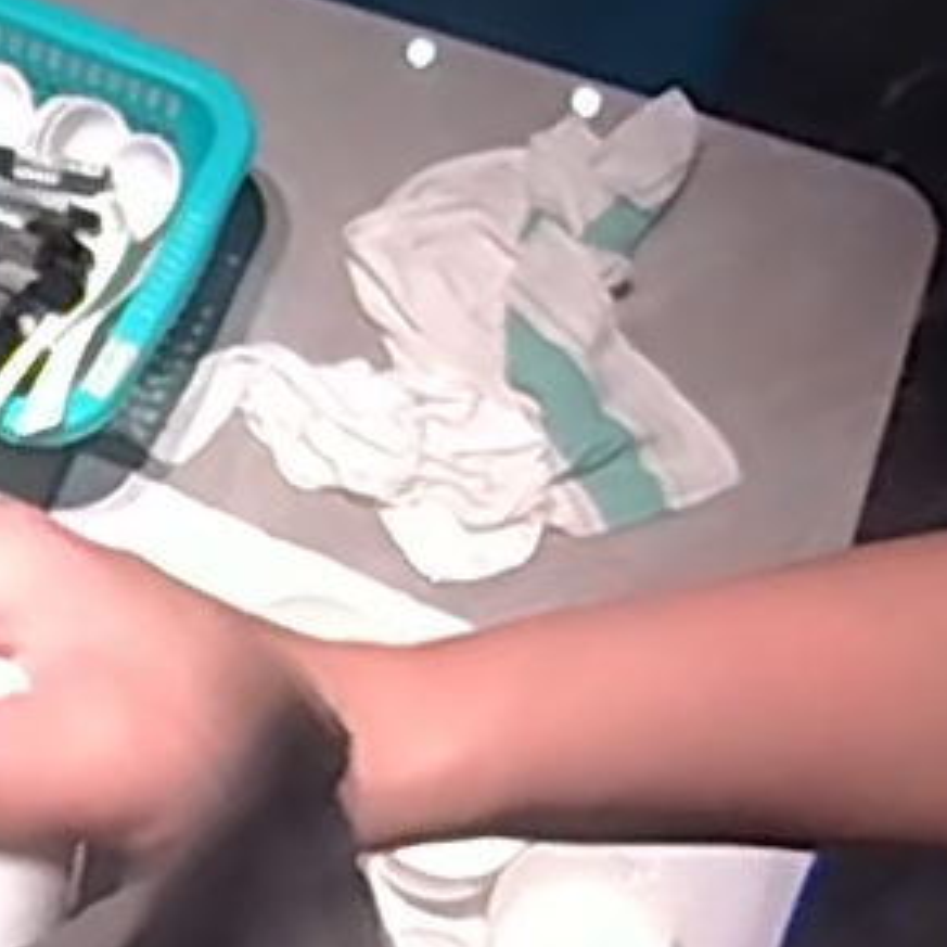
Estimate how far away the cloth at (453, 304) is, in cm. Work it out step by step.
Endpoints: (159, 455), (697, 114)
Physical size ≈ 29.7 cm
Size in pixels = √((697 − 159)² + (455 − 114)²) = 637 px
Focal length ≈ 1970 px
Distance = focal length × physical size ÷ size in pixels = 1970 × 29.7 ÷ 637 = 91.9 cm
